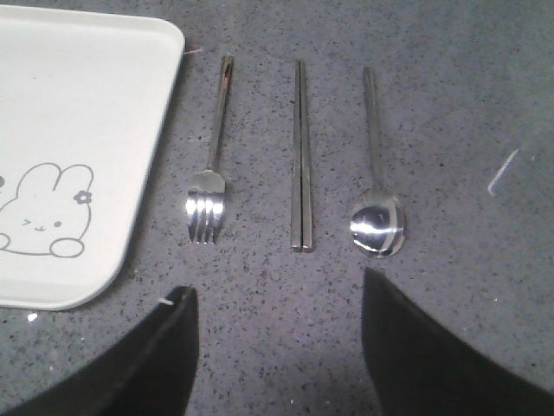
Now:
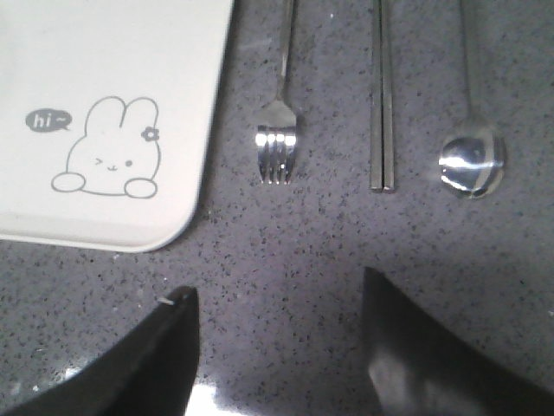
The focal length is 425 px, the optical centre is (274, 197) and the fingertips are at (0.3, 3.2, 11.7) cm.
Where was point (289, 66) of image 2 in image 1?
[220, 142]
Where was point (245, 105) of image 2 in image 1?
[178, 174]
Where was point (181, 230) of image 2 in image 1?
[104, 286]
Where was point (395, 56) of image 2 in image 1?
[312, 138]
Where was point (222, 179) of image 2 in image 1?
[151, 240]
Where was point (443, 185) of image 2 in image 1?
[355, 246]
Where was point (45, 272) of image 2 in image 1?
out of view
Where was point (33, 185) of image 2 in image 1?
out of view
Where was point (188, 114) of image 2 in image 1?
[122, 180]
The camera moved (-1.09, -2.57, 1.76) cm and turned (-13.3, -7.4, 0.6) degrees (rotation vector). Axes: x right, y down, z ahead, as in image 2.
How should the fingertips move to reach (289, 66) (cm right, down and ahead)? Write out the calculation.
Same point in image 1: (220, 142)
Lens distortion: small
With the camera's turn undone = (220, 142) rotated by (13.3, 7.4, -0.6) degrees = (273, 38)
Disparity in y = 38 - 66 = -28 px
Pixels from centre = 38 - 197 = -159 px
Depth = (focal length × move down - pixels from centre × move ahead) / disparity = (425 × (-2.57) - (-159) × 1.76) / (-28) = (-1092.25 - (-279.84)) / (-28) = -812.41 / (-28) = 29.0 cm
Right of the camera = (x - centre x) × depth / focal length = (289 - 274) × 29.0 / 425 = 1.0 cm
Down from the camera = (y - centre y) × depth / focal length = (66 - 197) × 29.0 / 425 = -8.9 cm
From the fingertips = (right, down, depth) - fingertips = (1.0, -8.9, 29.0) - (0.3, 3.2, 11.7) = (0.7, -12.1, 17.3) cm
Between the fingers? no
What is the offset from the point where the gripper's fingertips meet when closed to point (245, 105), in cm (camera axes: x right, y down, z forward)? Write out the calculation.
Same point in image 1: (178, 174)
Lens distortion: small
With the camera's turn undone = (178, 174) rotated by (13.3, 7.4, -0.6) degrees = (231, 74)
Disparity in y = 74 - 105 = -31 px
Pixels from centre = 74 - 197 = -123 px
Depth = (focal length × move down - pixels from centre × move ahead) / disparity = (425 × (-2.57) - (-123) × 1.76) / (-31) = (-1092.25 - (-216.48)) / (-31) = -875.77 / (-31) = 28.3 cm
Right of the camera = (x - centre x) × depth / focal length = (245 - 274) × 28.3 / 425 = -1.9 cm
Down from the camera = (y - centre y) × depth / focal length = (105 - 197) × 28.3 / 425 = -6.1 cm
From the fingertips = (right, down, depth) - fingertips = (-1.9, -6.1, 28.3) - (0.3, 3.2, 11.7) = (-2.2, -9.3, 16.6) cm
Between the fingers? no
